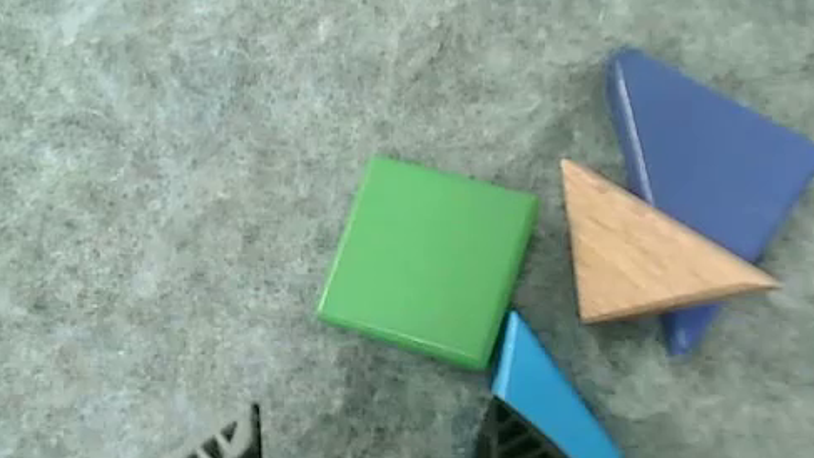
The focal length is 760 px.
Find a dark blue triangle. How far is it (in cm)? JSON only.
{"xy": [712, 157], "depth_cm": 13.6}
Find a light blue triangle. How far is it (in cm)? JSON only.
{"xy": [554, 408], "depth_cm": 12.8}
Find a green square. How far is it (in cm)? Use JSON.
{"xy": [428, 258], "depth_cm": 13.6}
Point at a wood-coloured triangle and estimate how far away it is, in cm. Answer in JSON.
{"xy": [637, 249], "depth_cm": 12.7}
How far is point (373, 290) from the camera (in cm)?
13.6
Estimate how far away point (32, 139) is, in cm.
15.7
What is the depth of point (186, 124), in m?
0.154
